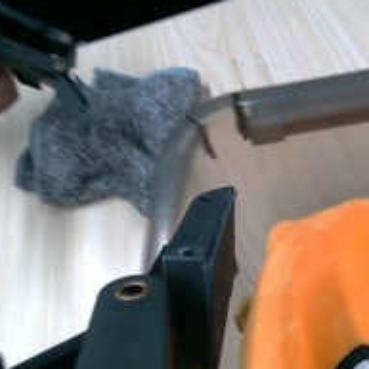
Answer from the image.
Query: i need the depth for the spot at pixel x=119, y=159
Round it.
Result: The camera is 33 centimeters from the spot at pixel x=119, y=159.
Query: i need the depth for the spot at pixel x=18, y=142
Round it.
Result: The camera is 44 centimeters from the spot at pixel x=18, y=142.
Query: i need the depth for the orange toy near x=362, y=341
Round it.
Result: The camera is 13 centimeters from the orange toy near x=362, y=341.
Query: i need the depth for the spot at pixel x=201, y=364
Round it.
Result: The camera is 8 centimeters from the spot at pixel x=201, y=364.
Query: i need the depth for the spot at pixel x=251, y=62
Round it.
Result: The camera is 41 centimeters from the spot at pixel x=251, y=62.
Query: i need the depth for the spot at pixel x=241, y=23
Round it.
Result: The camera is 45 centimeters from the spot at pixel x=241, y=23.
